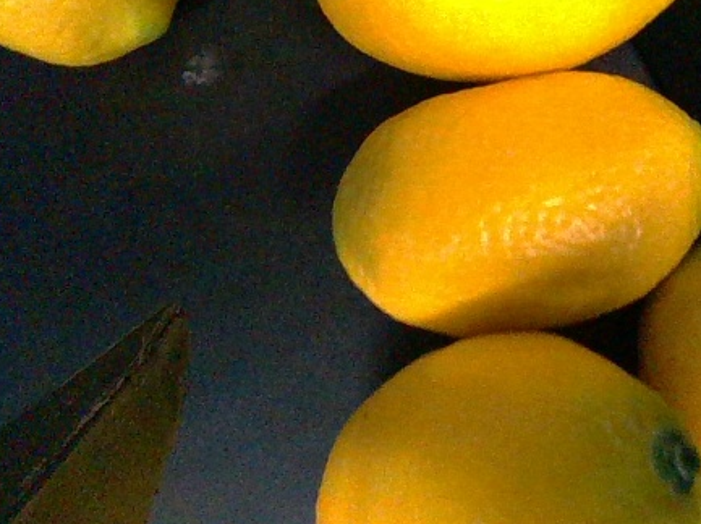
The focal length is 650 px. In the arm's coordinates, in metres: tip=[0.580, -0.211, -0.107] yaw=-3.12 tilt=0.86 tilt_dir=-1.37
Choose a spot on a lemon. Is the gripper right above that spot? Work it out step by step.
Lemon: pixel (504, 463)
Spot straight below the gripper: (463, 340)
Gap right in the picture ≈ 0.007 m
Gap up in the picture ≈ -0.019 m
Picture right, in the arm's axes = (cos(yaw), sin(yaw)) = (cos(-3.12), sin(-3.12)) = (-1.000, -0.022)
Picture up, in the arm's axes = (-sin(yaw), cos(yaw)) = (0.022, -1.000)
Move = gap right × picture right + gap up × picture up = 0.007 × (-1.000, -0.022) + (-0.019) × (0.022, -1.000) = (-0.007, 0.019) m
Goal = tip + move = (0.580, -0.211) + (-0.007, 0.019) = (0.573, -0.192) m
Length of the move = √((-0.007)² + 0.019²) = 0.02025 m
Lined up (within 0.02 m)? 0.02025 ≥ 0.02, so no
